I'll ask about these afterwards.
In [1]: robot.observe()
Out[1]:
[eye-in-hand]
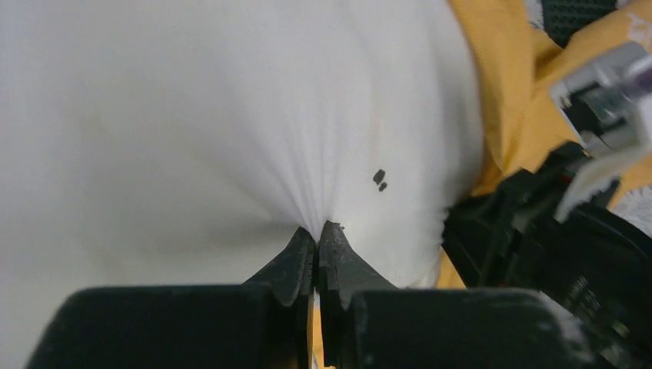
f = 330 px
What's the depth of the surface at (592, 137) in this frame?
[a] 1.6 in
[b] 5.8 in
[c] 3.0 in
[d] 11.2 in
b
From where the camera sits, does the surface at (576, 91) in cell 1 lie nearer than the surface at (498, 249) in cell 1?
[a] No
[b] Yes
b
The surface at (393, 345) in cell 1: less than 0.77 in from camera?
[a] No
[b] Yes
a
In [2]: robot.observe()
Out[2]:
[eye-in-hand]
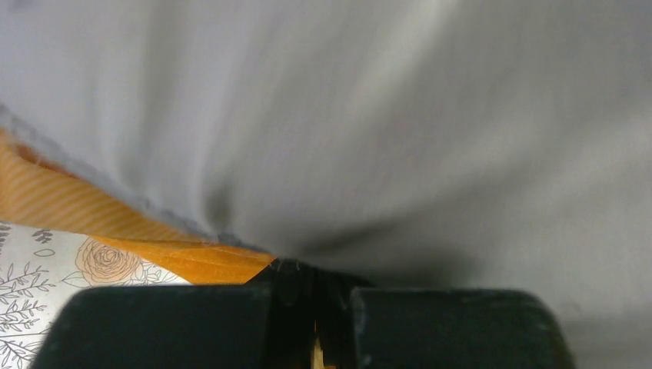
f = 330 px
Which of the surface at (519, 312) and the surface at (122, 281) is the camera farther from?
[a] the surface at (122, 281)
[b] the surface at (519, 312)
a
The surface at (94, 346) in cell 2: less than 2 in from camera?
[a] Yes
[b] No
a
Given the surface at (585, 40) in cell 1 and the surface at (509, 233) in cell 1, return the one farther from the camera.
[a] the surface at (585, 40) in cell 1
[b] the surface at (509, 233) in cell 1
a
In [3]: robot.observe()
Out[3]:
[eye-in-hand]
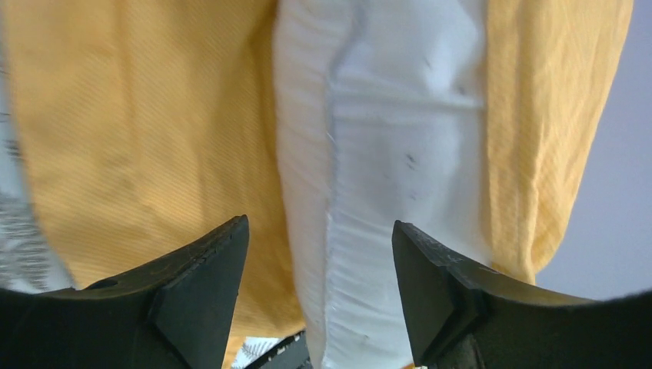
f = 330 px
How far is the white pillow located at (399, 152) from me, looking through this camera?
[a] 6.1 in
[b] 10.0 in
a
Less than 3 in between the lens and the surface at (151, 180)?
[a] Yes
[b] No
b
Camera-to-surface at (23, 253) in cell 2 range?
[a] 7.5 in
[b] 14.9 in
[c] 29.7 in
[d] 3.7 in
a
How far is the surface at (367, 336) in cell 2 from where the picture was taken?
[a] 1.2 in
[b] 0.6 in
a
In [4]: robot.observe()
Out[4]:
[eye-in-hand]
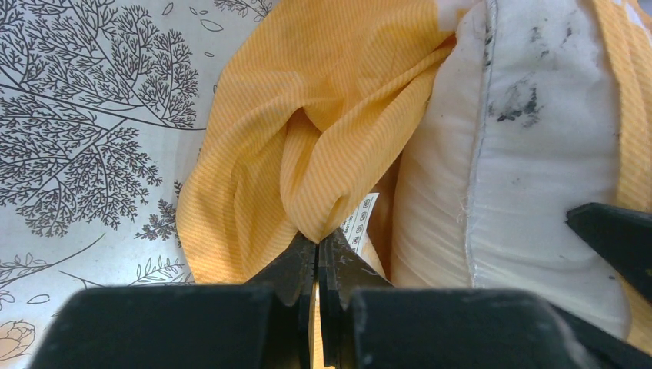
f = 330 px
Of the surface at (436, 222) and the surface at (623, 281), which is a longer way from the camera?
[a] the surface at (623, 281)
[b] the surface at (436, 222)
b
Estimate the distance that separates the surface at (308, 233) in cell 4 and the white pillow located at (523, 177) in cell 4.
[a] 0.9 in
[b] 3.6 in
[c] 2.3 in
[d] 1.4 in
b
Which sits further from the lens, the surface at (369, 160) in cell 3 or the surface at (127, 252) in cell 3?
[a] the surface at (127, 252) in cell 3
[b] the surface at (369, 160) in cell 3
a
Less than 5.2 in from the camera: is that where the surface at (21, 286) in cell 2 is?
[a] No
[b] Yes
a
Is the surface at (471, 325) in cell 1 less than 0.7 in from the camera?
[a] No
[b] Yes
a
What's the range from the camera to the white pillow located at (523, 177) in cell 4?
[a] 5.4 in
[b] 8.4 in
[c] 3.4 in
a
